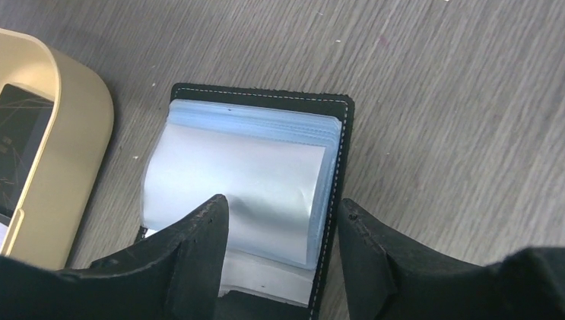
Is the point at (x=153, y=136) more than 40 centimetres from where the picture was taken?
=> No.
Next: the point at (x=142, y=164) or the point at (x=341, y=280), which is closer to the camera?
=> The point at (x=341, y=280).
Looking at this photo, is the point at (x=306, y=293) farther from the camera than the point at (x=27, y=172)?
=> No.
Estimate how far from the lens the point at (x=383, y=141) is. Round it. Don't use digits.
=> Sixteen centimetres.
